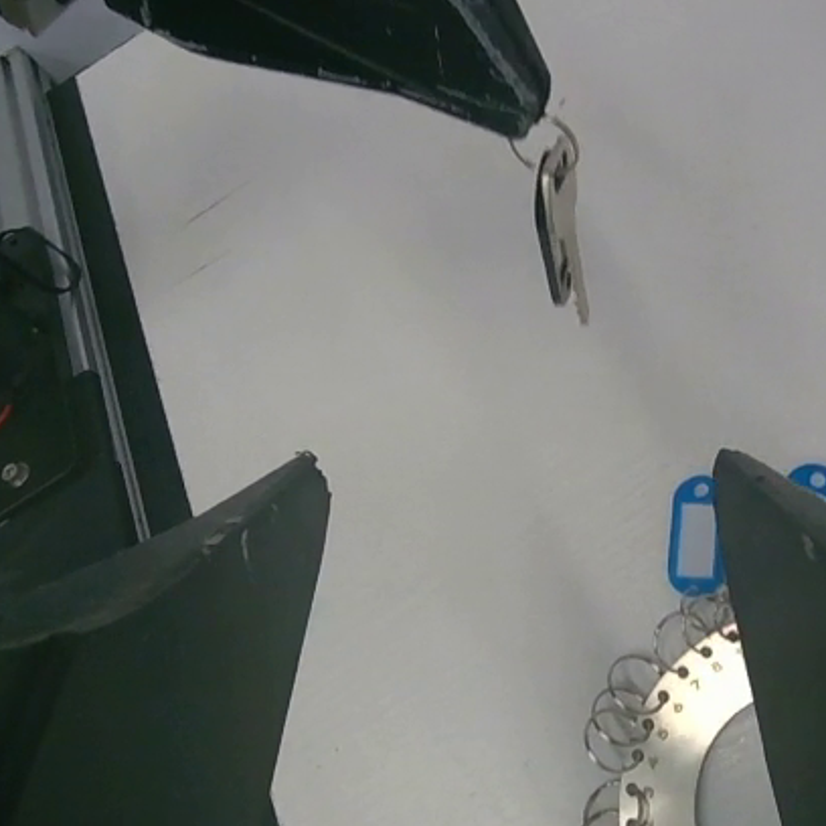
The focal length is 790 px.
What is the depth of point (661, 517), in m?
0.320
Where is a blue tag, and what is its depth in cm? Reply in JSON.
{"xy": [697, 573], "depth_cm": 30.5}
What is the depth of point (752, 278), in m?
0.351
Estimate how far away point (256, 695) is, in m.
0.110
